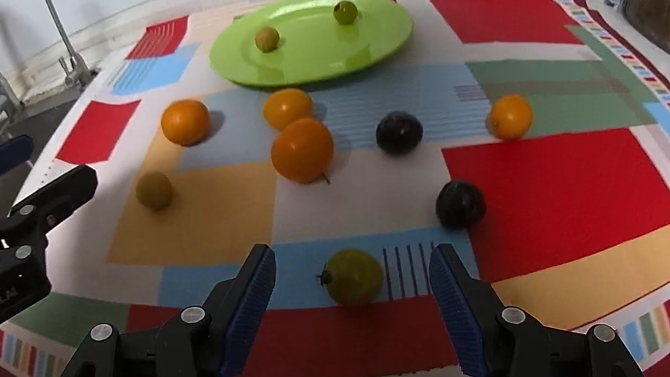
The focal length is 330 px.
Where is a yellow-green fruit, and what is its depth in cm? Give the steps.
Position in the image: (351, 275)
Edge pixels: (327, 262), (378, 293)
Size in the image = sqrt((378 - 327)**2 + (293 - 262)**2) = 60 px
True size ~ 2.8 cm
Distance = focal length * true size / size in the image = 330 * 2.8 / 60 = 15.4 cm
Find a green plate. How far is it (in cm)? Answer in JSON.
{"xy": [315, 49], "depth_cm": 32.5}
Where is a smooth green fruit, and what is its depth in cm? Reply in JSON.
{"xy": [346, 13], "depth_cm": 34.5}
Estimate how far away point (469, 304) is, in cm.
8.0
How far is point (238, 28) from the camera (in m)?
0.360
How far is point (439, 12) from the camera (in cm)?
38.1
